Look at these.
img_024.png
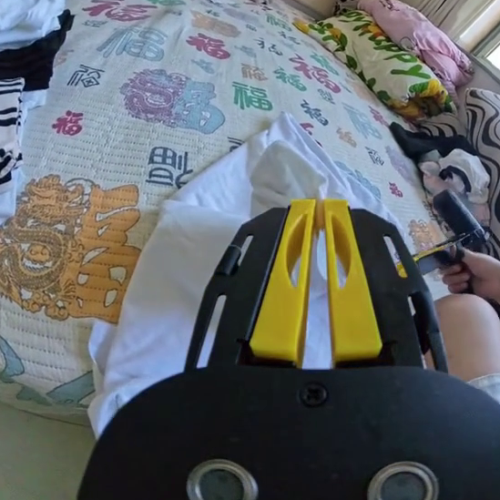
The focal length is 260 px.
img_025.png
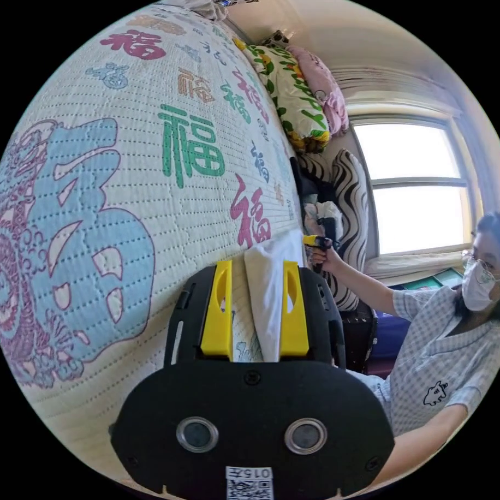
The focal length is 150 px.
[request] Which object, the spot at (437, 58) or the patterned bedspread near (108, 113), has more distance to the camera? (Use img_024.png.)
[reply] The spot at (437, 58).
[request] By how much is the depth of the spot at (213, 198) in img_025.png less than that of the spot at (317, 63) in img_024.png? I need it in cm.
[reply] 67.6 centimetres.
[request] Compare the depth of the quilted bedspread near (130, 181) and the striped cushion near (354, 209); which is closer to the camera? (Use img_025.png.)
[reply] The quilted bedspread.
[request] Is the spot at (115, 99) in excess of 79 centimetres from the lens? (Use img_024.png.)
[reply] No.
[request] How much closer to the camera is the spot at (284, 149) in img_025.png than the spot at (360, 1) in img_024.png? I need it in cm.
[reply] 52.2 centimetres.
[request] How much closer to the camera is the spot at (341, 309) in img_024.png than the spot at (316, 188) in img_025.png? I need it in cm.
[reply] 69.5 centimetres.
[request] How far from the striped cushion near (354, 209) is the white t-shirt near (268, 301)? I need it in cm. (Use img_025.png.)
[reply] 87.3 centimetres.
